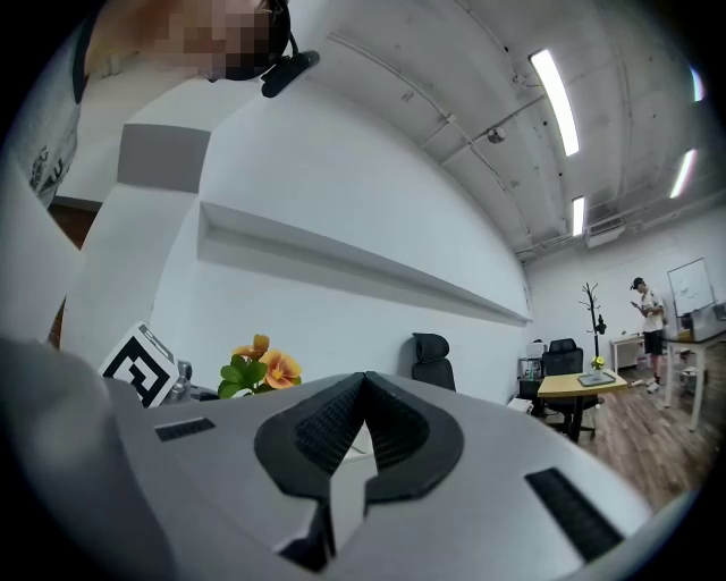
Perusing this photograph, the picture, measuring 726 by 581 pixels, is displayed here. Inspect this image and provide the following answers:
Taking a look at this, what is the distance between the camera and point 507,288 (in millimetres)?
2055

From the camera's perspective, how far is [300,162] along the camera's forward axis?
655 mm

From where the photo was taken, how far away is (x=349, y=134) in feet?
3.001

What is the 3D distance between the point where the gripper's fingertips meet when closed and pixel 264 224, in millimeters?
645

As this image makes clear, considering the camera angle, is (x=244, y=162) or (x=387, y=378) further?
(x=244, y=162)

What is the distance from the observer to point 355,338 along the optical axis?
79.2 cm

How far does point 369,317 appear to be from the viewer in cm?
86.0

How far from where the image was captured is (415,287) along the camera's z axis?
3.635 feet

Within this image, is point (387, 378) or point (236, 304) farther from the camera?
point (236, 304)

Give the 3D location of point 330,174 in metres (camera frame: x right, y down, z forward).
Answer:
(-0.161, -0.554, 0.735)

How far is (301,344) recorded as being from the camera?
2.132 feet

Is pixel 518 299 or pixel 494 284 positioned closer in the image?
pixel 494 284

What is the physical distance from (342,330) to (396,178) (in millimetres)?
1031

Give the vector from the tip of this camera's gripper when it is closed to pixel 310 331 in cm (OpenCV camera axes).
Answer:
(-21.6, 12.8, 57.6)

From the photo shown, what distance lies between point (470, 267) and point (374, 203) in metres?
1.034

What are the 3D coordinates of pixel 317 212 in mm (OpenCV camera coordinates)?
(-189, -305, 645)

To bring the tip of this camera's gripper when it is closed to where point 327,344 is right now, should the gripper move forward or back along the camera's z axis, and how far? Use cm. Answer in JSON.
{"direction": "forward", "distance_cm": 60.3}

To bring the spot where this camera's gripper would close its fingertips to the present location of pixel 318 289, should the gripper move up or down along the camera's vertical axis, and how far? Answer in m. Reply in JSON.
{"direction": "up", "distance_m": 0.046}

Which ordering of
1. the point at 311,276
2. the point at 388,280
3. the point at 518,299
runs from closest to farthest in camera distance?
1. the point at 311,276
2. the point at 388,280
3. the point at 518,299

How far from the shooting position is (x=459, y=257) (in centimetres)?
126.7

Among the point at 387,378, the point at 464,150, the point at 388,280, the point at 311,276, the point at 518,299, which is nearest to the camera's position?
the point at 387,378

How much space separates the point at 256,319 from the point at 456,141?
93.77 inches

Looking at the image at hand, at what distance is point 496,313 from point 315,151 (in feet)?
8.570

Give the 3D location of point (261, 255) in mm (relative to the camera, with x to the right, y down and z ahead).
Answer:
(-419, -133, 635)

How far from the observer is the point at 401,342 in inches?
37.00

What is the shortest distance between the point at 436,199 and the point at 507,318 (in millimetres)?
2352

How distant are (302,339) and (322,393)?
636 mm
